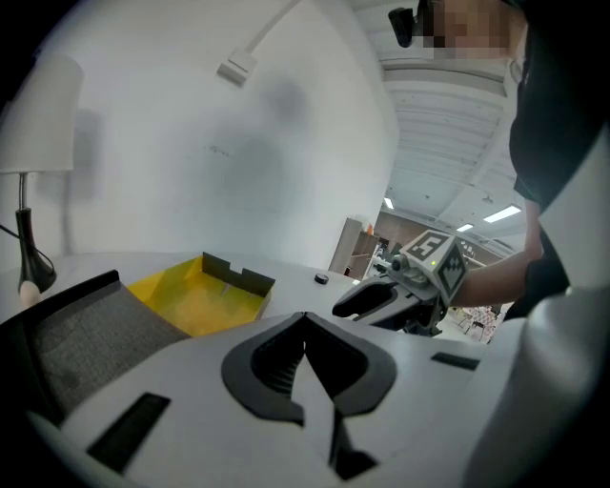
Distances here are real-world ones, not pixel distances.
From the point at column 413, row 229 to the point at column 215, row 302 it is two hundred forty-seven inches.
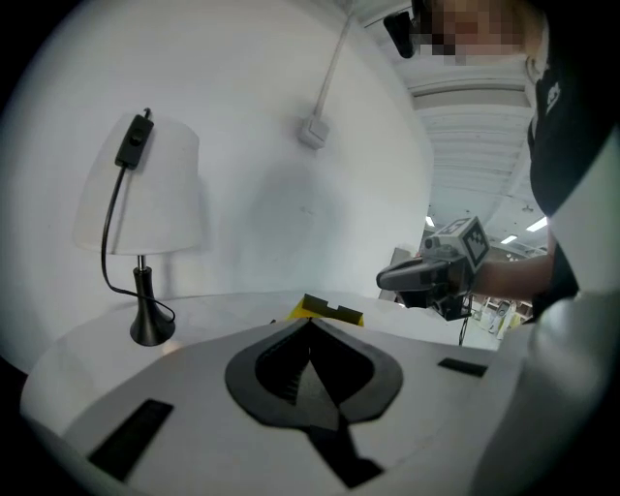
From the point at column 263, row 313 to the point at column 241, row 300 it is three inches.
